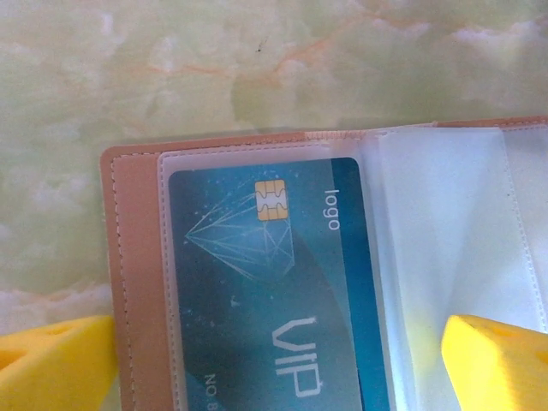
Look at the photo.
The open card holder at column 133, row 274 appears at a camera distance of 93 mm.
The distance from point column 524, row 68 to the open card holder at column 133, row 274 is 150 mm.
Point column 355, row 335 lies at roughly 96 mm from the camera.
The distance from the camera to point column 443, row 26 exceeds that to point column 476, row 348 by 42 mm.
